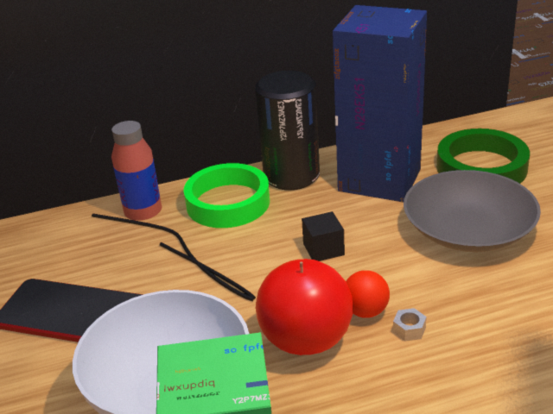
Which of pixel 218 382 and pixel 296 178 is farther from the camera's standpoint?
pixel 296 178

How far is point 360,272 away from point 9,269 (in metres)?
0.368

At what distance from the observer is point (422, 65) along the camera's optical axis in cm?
82.6

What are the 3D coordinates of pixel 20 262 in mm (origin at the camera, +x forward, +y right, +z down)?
(817, -267, 58)

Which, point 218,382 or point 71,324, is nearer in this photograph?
point 218,382

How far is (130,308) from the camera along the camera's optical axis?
67.7 centimetres

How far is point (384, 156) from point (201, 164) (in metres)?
0.544

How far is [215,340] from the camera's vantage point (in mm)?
522

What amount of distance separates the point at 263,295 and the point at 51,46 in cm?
65.6

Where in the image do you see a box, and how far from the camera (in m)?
(379, 100), 0.799 m

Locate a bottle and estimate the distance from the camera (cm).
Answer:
(135, 172), 83.1 cm

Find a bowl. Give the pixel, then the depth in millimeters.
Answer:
(472, 210), 831 millimeters

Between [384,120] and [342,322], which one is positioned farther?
[384,120]

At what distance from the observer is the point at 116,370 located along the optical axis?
2.169ft

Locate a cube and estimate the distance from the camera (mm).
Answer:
(323, 236), 768 mm

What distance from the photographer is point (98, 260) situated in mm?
811

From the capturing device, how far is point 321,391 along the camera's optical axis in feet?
2.112

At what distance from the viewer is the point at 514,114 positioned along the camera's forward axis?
1.003 meters

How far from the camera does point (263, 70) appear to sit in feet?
4.144

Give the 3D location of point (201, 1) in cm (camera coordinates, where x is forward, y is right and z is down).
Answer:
(117.1, -11.2, -30.8)

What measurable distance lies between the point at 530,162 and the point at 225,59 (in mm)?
528
